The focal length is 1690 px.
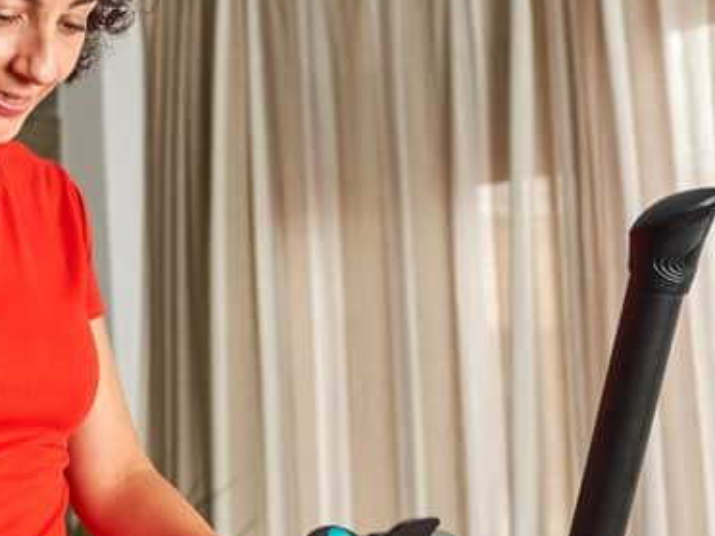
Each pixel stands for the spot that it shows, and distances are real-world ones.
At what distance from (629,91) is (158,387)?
1515 millimetres

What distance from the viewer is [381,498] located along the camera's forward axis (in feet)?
12.0

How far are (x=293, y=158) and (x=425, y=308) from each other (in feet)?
1.75

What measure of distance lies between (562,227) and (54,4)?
2.19 m

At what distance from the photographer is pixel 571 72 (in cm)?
329

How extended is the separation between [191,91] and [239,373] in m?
0.70

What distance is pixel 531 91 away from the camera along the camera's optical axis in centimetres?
337

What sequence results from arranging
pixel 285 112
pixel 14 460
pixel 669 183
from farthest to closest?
pixel 285 112
pixel 669 183
pixel 14 460

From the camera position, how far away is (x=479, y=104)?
3.47m

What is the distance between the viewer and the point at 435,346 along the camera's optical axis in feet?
11.6

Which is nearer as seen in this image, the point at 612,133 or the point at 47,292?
the point at 47,292

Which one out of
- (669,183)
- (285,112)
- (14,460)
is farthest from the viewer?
(285,112)

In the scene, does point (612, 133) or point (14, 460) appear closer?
point (14, 460)

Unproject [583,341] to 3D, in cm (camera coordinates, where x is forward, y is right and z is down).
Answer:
(322, 43, 14)

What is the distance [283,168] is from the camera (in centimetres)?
389

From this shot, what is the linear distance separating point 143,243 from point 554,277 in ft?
4.28

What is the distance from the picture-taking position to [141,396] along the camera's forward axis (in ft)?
13.9

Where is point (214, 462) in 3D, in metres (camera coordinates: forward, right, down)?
(3.93, -0.33, 0.45)

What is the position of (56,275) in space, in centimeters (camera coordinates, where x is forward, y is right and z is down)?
(133, -24, 1)

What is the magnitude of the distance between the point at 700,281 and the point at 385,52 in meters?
0.96

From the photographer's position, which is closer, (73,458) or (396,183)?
(73,458)

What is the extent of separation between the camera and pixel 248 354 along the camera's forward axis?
3.95m

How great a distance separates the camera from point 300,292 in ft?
12.6
